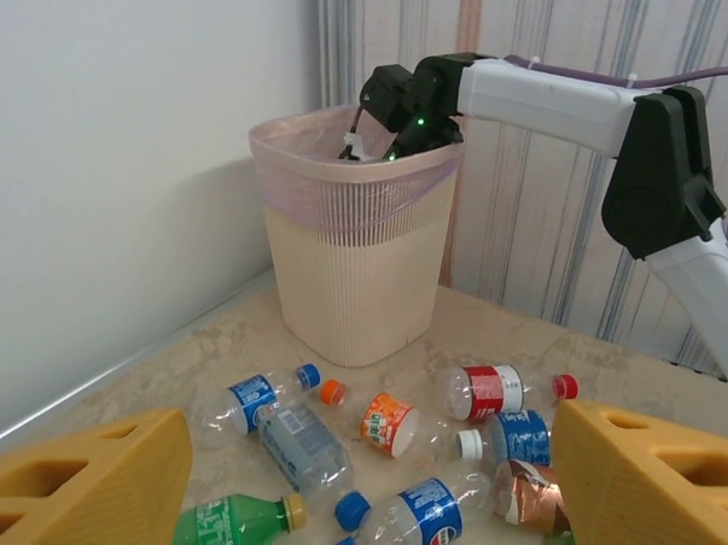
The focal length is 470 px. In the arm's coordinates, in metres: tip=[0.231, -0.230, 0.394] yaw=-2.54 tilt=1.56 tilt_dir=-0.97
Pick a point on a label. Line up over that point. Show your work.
Label: pixel (430, 502)
Going straight down, the gripper lands: below the image
Offset right in the image ≈ 0.057 m
Offset up in the image ≈ 0.209 m
Image right, in the arm's axes = (cos(yaw), sin(yaw)) = (cos(-2.54), sin(-2.54)) = (-0.824, -0.566)
Image up, in the arm's axes = (-sin(yaw), cos(yaw)) = (0.566, -0.824)
Move = offset right × image right + offset up × image up = 0.057 × (-0.824, -0.566) + 0.209 × (0.566, -0.824) = (0.071, -0.204) m
Target = tip + move = (0.231, -0.230) + (0.071, -0.204) = (0.302, -0.434) m
Distance to move = √(0.071² + (-0.204)²) = 0.216 m
Lined up before moving (within 0.02 m)? 0.216 ≥ 0.02, so no
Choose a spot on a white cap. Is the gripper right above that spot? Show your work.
White cap: pixel (470, 441)
Going straight down, the gripper lands: below the image
Offset right in the image ≈ 0.109 m
Offset up in the image ≈ 0.286 m
Image right, in the arm's axes = (cos(yaw), sin(yaw)) = (cos(-2.54), sin(-2.54)) = (-0.824, -0.566)
Image up, in the arm's axes = (-sin(yaw), cos(yaw)) = (0.566, -0.824)
Move = offset right × image right + offset up × image up = 0.109 × (-0.824, -0.566) + 0.286 × (0.566, -0.824) = (0.072, -0.297) m
Target = tip + move = (0.231, -0.230) + (0.072, -0.297) = (0.303, -0.527) m
Distance to move = √(0.072² + (-0.297)²) = 0.306 m
Lined up (within 0.02 m)? 0.306 ≥ 0.02, so no
